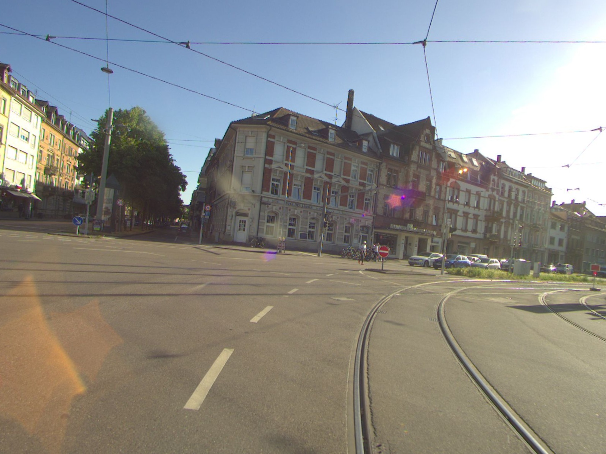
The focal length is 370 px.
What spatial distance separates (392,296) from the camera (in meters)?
10.8

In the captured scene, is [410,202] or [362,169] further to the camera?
[410,202]

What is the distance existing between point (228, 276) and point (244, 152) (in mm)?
26736

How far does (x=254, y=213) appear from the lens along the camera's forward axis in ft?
117

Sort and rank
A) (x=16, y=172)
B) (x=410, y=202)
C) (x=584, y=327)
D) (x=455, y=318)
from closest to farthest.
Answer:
1. (x=455, y=318)
2. (x=584, y=327)
3. (x=410, y=202)
4. (x=16, y=172)

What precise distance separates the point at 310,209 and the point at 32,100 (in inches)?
1868

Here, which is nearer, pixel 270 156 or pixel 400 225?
pixel 270 156

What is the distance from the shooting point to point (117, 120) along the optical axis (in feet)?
130

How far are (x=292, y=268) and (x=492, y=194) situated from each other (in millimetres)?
53227

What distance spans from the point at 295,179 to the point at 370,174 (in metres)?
11.1

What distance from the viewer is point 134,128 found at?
4024 cm

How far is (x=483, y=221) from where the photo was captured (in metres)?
57.9

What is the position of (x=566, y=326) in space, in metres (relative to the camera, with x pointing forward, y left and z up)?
(8.58, -6.25, -2.28)

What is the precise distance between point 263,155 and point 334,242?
1223cm

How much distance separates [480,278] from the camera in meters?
23.1

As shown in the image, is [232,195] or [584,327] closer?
[584,327]

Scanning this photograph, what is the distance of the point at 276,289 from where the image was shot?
9.79 metres

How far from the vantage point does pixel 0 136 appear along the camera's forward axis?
156 feet

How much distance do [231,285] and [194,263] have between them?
5.03 m

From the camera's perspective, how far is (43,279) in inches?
308

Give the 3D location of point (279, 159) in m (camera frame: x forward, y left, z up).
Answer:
(36.88, 2.22, 6.40)

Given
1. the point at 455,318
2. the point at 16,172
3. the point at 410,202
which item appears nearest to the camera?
the point at 455,318

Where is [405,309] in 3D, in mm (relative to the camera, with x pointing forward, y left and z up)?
(8791, -2453, -1893)
